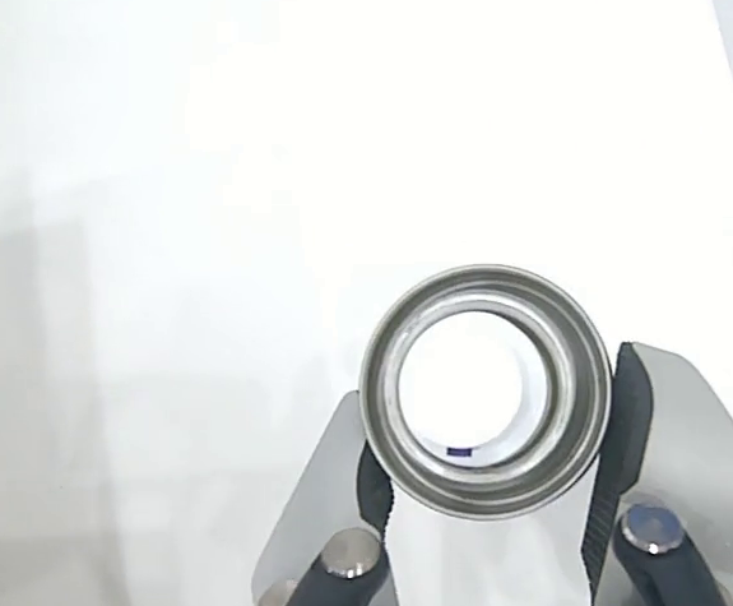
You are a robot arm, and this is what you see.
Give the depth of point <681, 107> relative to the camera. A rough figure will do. 19 cm.
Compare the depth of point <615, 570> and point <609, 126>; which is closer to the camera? Point <615, 570>.
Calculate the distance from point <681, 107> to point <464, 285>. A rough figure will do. 14 cm.
